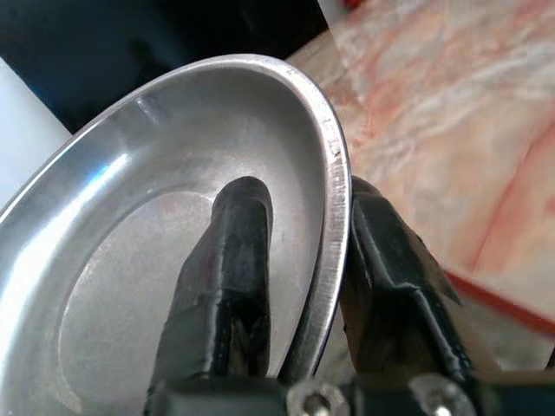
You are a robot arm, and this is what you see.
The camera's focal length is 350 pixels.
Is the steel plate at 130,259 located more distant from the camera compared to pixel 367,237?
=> yes
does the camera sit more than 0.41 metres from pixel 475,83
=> no
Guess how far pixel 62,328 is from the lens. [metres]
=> approximately 0.157 metres
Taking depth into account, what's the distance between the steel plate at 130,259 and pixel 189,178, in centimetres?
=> approximately 4.7 centimetres
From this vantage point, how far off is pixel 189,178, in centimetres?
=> approximately 17.1 centimetres
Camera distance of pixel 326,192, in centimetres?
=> approximately 8.0 centimetres
